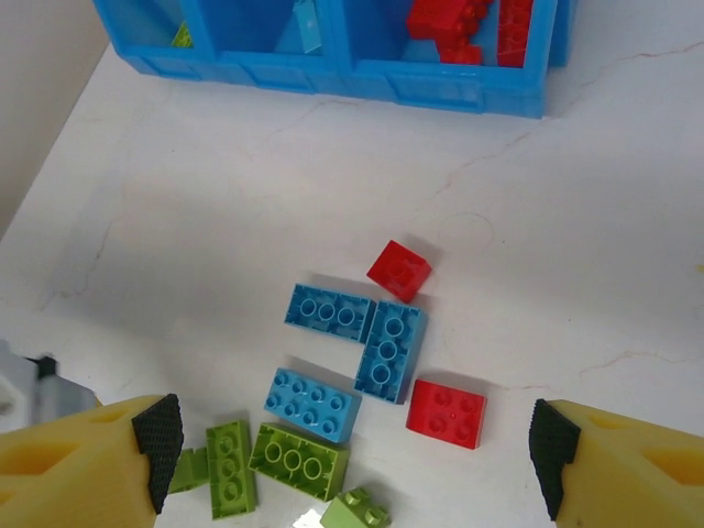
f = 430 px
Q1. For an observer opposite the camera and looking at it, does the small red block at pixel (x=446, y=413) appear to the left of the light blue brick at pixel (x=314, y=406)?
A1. yes

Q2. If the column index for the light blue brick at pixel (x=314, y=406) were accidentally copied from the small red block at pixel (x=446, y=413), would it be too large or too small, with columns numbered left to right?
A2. too large

